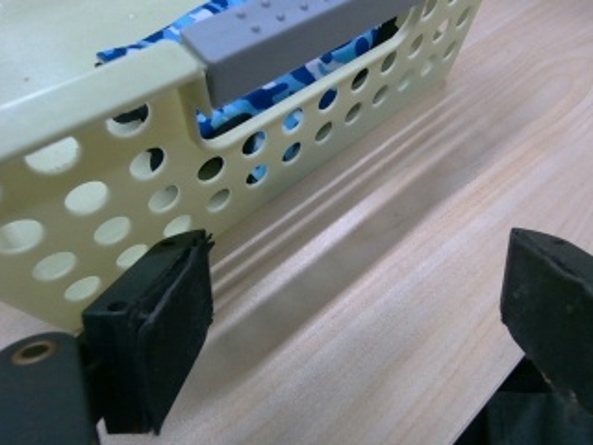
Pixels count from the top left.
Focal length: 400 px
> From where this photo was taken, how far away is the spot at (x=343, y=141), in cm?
16.2
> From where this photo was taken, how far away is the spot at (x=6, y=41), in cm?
20.0
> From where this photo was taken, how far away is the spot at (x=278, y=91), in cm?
14.4
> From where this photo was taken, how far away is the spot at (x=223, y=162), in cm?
11.9
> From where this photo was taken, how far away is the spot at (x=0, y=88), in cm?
18.3
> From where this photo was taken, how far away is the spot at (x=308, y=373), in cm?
12.2
